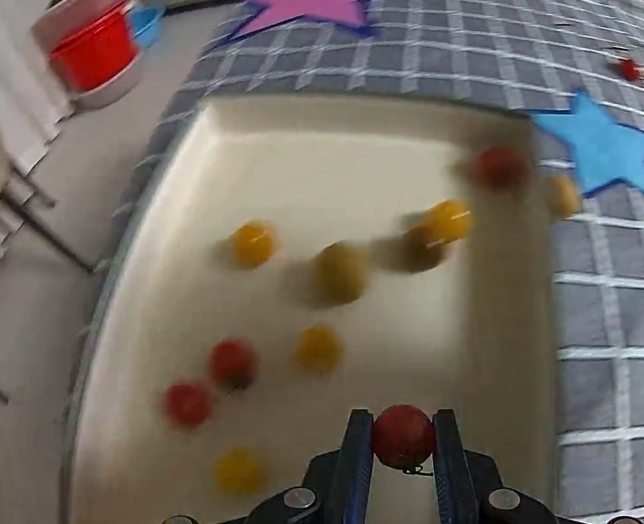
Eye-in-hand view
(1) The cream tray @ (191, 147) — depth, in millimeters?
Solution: 243 mm
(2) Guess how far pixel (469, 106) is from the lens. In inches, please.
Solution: 8.4 in
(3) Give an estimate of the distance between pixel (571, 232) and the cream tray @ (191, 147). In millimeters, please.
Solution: 237 mm
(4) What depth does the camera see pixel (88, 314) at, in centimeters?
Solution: 21.9 cm
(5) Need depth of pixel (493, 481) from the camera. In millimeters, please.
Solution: 75 mm
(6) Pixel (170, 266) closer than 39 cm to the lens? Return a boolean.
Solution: true
